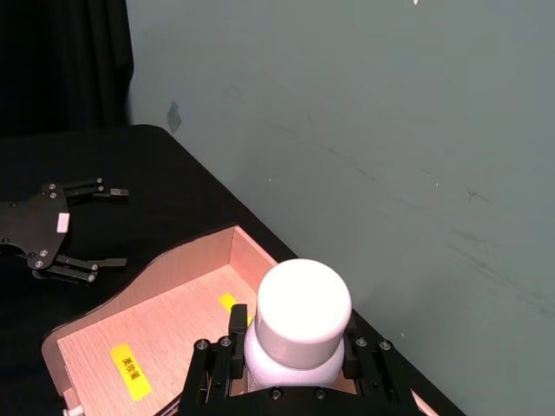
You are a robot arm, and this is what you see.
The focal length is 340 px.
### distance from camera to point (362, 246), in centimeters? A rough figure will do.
About 44 cm.

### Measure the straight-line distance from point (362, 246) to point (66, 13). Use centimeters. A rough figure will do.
About 81 cm.

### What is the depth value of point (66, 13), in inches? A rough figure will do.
About 29 in.

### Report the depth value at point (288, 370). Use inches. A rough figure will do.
About 5 in.

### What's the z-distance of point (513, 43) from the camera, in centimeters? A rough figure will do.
About 27 cm.

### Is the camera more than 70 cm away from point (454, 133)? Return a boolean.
False

